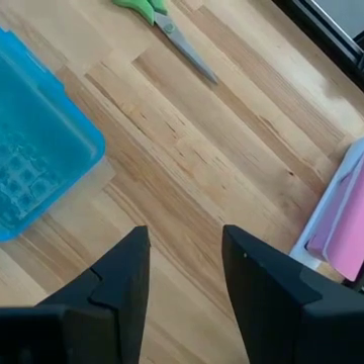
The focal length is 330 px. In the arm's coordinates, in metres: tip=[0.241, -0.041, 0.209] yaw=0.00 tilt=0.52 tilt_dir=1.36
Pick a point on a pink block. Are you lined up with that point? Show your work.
Pink block: pixel (359, 204)
Spot straight below the gripper: (144, 234)
Offset right in the picture ≈ 0.201 m
Offset up in the picture ≈ 0.028 m
Picture right, in the arm's axes = (cos(yaw), sin(yaw)) = (cos(0.00), sin(0.00)) = (1.000, 0.000)
Picture up, in the arm's axes = (-sin(yaw), cos(yaw)) = (0.000, 1.000)
Move = offset right × picture right + offset up × picture up = 0.201 × (1.000, 0.000) + 0.028 × (0.000, 1.000) = (0.201, 0.028) m
Goal = tip + move = (0.241, -0.041) + (0.201, 0.028) = (0.442, -0.013) m
Length of the move = √(0.201² + 0.028²) = 0.203 m
Lined up (within 0.02 m)? 0.203 ≥ 0.02, so no
